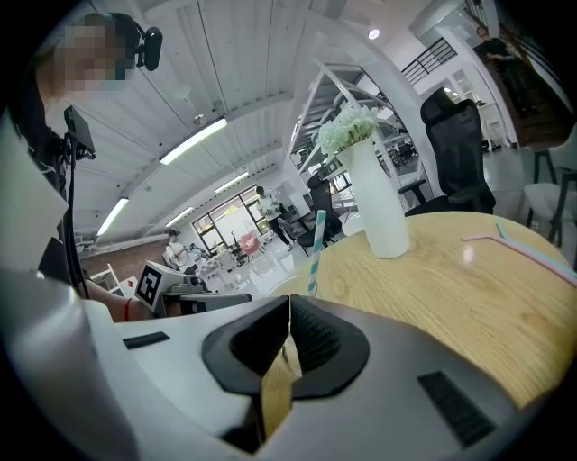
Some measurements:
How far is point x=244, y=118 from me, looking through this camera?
I'd say 219 centimeters.

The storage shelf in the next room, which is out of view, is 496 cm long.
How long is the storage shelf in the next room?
496 cm

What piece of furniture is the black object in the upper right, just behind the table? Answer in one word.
Chair

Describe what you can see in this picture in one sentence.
A gripper's black-padded jaws point towards a round wooden table with striped straws and a white vase of pale flowers, in a bright open office with chairs and several people.

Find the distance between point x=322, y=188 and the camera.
It's about 173 centimeters away.

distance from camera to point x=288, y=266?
That's 251 centimeters.

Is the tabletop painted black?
No, it is light wood.

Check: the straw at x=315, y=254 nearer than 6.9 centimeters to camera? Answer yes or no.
no

